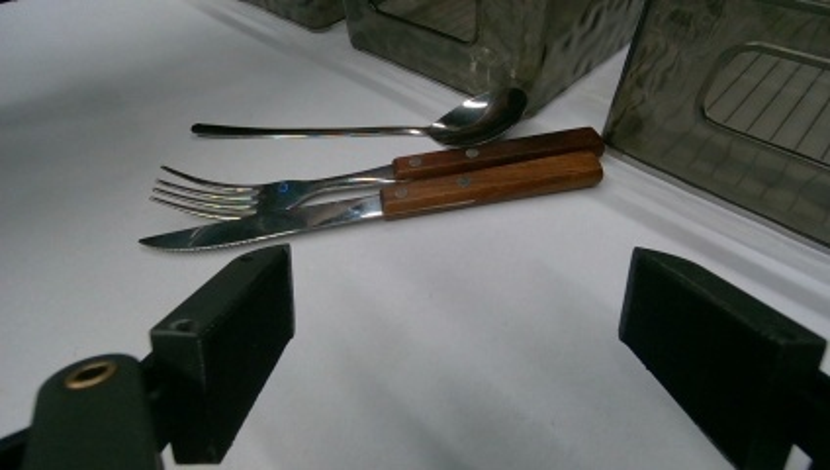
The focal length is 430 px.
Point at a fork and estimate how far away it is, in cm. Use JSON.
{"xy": [392, 175], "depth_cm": 19.6}
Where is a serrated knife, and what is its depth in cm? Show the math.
Position in the image: (392, 208)
Edges: (150, 246), (599, 166)
Span in pixels = √((599 − 150)² + (246 − 166)²) = 456 px
Real span ≈ 19.7 cm
Depth = focal length × real span ÷ span in pixels = 430 × 19.7 ÷ 456 = 18.6 cm
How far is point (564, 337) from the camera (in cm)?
14.4
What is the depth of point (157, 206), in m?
0.202
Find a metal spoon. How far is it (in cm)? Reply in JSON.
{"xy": [478, 120], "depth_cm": 20.6}
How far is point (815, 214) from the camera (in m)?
0.156
